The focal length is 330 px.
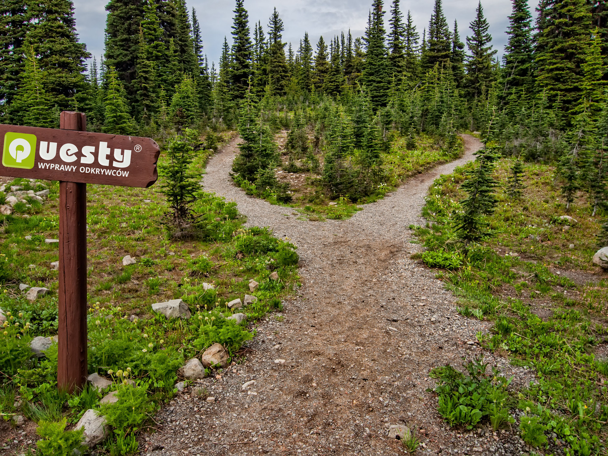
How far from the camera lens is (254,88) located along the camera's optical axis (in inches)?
1149

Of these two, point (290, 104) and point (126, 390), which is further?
point (290, 104)

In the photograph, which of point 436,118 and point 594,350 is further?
point 436,118

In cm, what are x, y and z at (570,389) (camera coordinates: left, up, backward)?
(-402, -243, -495)

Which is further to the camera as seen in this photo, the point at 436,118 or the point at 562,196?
the point at 436,118

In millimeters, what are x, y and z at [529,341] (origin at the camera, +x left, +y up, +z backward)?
(-4317, -2167, -6278)

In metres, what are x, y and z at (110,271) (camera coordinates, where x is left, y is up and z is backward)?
(5.09, -1.14, -8.53)

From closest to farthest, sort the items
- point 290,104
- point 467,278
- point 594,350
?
point 594,350 < point 467,278 < point 290,104

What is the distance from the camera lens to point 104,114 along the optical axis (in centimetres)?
2896

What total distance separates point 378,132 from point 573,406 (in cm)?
2382

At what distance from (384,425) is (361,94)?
25029mm

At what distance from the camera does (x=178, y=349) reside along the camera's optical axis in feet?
18.7

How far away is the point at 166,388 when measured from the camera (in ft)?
15.6

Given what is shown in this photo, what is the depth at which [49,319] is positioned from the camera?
5.92 m

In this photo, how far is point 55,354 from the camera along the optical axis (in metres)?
4.44

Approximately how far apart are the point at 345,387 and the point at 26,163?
5.24 metres

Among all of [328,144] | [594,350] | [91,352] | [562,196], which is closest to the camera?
[91,352]

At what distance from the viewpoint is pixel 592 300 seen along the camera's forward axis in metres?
8.41

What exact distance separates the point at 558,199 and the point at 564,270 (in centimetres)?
952

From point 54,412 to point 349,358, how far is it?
13.9ft

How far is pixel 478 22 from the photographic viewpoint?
52.7 metres

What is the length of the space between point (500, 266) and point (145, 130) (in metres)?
32.2

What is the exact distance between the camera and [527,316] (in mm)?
7310
